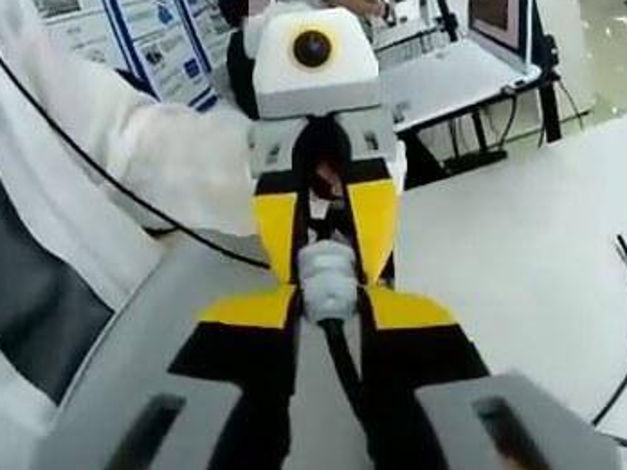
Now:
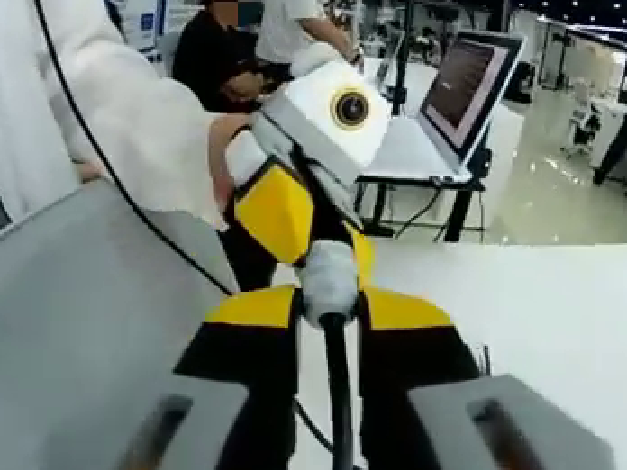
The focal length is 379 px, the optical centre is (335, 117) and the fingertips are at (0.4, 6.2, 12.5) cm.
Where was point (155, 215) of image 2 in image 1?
[243, 243]
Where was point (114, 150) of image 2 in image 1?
[191, 196]
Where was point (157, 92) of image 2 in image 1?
[205, 127]
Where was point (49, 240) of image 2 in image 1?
[158, 308]
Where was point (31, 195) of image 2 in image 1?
[124, 278]
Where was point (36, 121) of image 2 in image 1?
[100, 213]
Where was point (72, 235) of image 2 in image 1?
[178, 294]
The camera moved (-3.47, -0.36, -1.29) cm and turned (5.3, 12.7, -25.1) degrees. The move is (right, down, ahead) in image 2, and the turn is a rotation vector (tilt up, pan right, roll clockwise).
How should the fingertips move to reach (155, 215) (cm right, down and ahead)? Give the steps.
In image 1: (243, 243)
Lens distortion: too large to triangulate
Estimated depth ≈ 29.3 cm
Right of the camera ≈ -15.5 cm
Down from the camera ≈ 8.4 cm
Offset = (right, down, depth) - fingertips = (-15.5, 8.4, 29.3) - (0.4, 6.2, 12.5) = (-15.9, 2.2, 16.8) cm
Would the fingertips close on that exact spot? no
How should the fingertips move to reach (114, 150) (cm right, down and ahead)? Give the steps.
In image 1: (191, 196)
Lens distortion: too large to triangulate
Estimated depth ≈ 26.8 cm
Right of the camera ≈ -17.9 cm
Down from the camera ≈ 2.7 cm
Offset = (right, down, depth) - fingertips = (-17.9, 2.7, 26.8) - (0.4, 6.2, 12.5) = (-18.3, -3.5, 14.3) cm
Would the fingertips close on that exact spot? no
